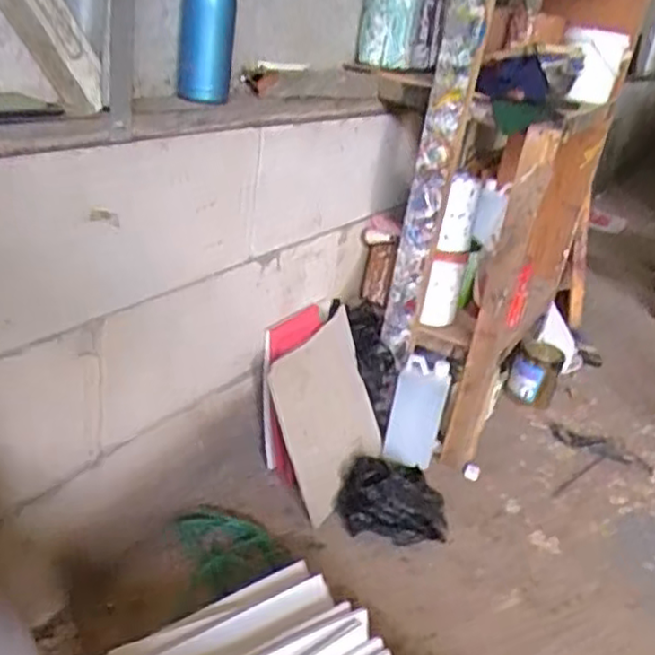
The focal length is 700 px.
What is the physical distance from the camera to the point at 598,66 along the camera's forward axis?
1234 millimetres

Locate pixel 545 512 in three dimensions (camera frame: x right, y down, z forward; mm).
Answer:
(390, 332, 1248)

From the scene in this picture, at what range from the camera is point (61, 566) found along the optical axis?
0.877 meters

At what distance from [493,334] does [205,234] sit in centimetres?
54.8

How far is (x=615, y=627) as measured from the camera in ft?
3.425

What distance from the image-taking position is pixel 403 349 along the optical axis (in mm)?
1276

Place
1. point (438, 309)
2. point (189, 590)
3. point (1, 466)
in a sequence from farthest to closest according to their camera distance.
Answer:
point (438, 309), point (189, 590), point (1, 466)

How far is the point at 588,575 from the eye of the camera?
1.132 meters

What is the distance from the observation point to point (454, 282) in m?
1.242

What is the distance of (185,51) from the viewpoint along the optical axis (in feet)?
2.345

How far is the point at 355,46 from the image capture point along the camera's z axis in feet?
3.850

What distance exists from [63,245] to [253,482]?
595 millimetres

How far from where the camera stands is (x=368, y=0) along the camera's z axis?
3.672ft

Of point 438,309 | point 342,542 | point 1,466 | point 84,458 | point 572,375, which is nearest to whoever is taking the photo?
point 1,466

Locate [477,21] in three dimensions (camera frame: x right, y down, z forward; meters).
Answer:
(0.226, -0.458, 1.044)

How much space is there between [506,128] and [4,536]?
0.910 metres

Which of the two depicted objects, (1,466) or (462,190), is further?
(462,190)

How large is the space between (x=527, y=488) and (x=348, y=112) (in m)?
0.751

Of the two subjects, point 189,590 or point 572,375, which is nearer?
point 189,590

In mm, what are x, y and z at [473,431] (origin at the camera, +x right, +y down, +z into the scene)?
(271, 192, 1291)

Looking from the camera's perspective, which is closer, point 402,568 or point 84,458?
point 84,458

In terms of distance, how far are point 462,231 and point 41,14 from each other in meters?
0.795

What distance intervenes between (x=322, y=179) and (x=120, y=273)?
1.446 ft
